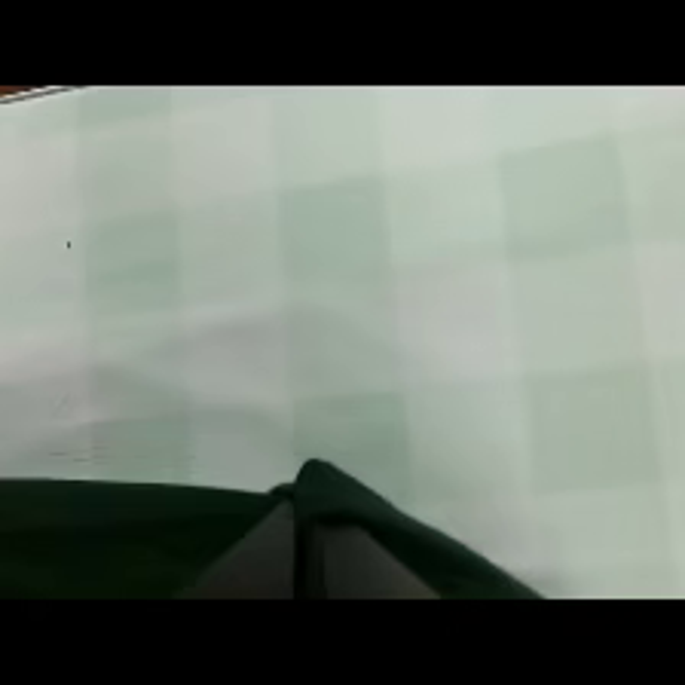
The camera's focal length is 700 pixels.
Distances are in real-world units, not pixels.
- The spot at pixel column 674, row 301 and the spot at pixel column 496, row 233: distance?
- 2.3 inches
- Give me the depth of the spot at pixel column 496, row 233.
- 9.3 inches
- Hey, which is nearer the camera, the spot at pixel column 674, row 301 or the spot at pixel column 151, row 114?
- the spot at pixel column 674, row 301
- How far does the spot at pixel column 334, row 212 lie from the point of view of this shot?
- 9.8 inches
